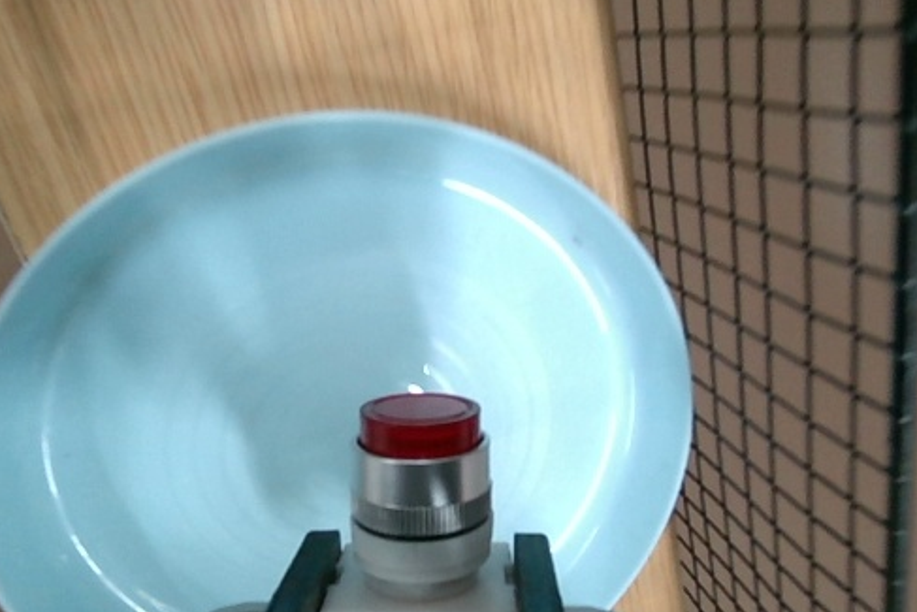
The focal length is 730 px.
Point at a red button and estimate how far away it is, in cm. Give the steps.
Pixel: (403, 428)
Edge pixels: (362, 426), (479, 426)
Apparent size = 479 − 362 = 117 px
Actual size ≈ 2.2 cm
Distance = focal length × actual size / apparent size = 730 × 2.2 / 117 = 13.7 cm
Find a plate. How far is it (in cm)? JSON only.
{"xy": [177, 364], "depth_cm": 18.4}
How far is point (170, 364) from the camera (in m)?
0.184
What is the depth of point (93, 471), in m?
0.186
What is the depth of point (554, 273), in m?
0.195
